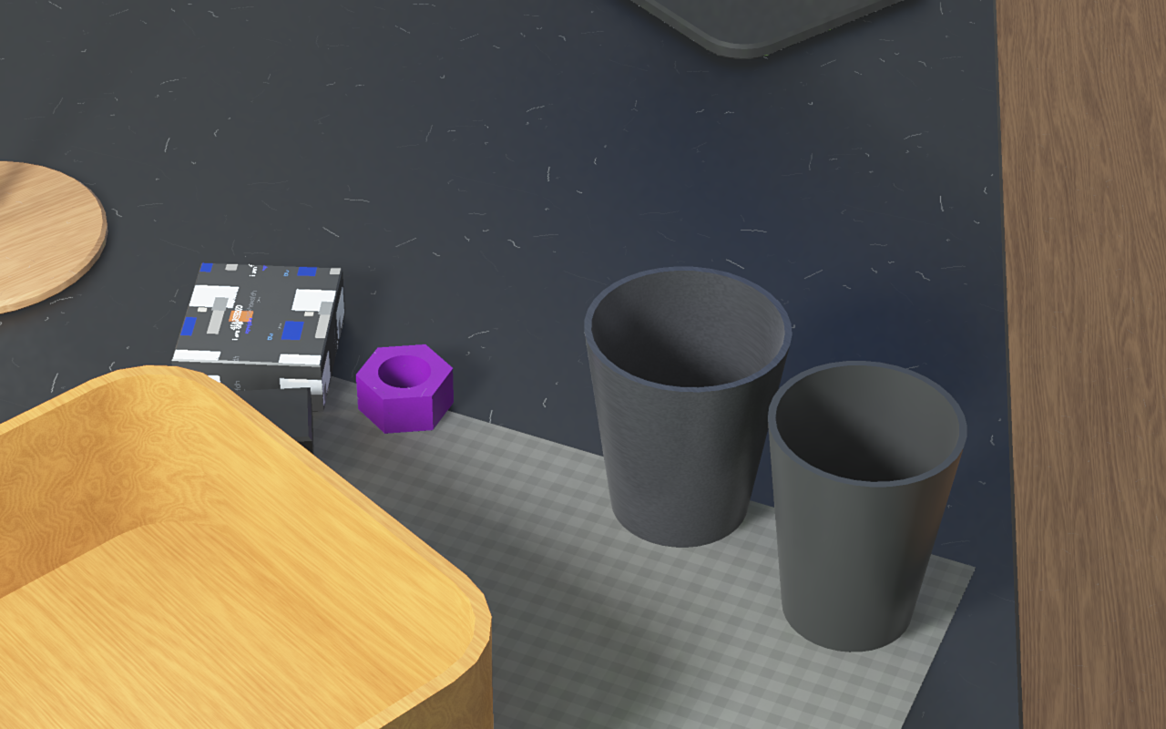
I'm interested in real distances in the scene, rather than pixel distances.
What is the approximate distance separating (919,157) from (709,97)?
125 millimetres

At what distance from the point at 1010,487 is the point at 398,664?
0.967ft

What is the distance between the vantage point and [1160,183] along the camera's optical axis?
2.552m

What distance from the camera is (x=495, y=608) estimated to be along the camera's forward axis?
0.994m

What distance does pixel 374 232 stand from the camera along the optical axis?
3.971ft

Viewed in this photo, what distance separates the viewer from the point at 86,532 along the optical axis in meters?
1.008

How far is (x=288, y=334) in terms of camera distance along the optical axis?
3.593ft

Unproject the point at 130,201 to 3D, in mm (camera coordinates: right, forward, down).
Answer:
(-235, 1230, -84)

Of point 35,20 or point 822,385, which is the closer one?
point 822,385

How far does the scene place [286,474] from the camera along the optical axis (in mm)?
952

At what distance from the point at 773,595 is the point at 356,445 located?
0.680 feet

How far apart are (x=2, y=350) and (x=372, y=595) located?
28.8 centimetres

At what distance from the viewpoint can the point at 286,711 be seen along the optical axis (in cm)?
94.2

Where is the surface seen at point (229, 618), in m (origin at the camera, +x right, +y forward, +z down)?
(-0.147, 0.983, 0.105)

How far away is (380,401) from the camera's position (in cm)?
107.3

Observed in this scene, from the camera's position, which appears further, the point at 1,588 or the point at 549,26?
the point at 549,26

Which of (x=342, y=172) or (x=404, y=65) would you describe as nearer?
(x=342, y=172)
